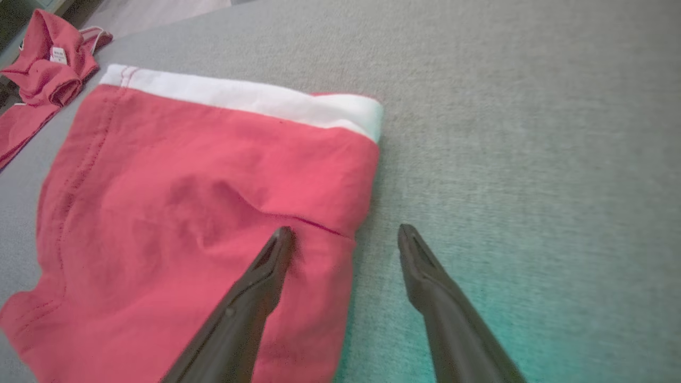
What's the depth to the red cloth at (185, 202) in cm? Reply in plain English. The camera is 11.4 centimeters from the red cloth at (185, 202).
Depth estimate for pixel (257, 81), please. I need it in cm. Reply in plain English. About 19.4 centimeters from the camera.
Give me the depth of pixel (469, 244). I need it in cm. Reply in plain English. 11.2 centimeters from the camera.
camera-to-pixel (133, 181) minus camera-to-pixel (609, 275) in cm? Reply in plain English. Pixel (133, 181) is farther by 2.8 centimeters.
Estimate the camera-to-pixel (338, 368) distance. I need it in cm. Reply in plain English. Roughly 11.1 centimeters.
